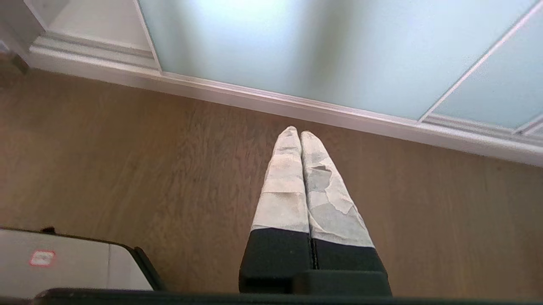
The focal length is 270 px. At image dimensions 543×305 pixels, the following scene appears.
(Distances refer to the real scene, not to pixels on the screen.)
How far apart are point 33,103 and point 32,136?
12.2cm

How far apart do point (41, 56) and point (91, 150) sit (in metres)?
0.36

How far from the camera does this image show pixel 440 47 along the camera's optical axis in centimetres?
60.6

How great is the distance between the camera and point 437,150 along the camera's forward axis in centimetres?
94.3

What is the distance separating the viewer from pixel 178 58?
0.78 m

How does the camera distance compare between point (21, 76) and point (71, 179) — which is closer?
point (71, 179)

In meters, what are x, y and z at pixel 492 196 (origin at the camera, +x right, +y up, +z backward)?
(0.738, -0.146, -0.901)

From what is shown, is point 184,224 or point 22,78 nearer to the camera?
point 184,224

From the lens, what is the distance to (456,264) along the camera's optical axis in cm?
79.0

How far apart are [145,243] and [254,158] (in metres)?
0.38

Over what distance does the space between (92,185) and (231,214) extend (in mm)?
393

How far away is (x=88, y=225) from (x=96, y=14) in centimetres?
71.8

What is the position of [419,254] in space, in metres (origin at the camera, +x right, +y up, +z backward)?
(0.431, -0.297, -0.788)

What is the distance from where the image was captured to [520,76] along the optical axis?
68.3 centimetres

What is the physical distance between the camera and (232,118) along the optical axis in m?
0.90

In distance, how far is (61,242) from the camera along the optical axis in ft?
1.49

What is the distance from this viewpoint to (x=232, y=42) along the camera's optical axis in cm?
70.1

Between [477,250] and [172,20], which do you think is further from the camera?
[477,250]

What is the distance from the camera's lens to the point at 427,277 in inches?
30.04

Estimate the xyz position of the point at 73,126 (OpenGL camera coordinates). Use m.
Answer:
(-0.603, 0.079, -0.818)

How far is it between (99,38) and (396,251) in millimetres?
1147
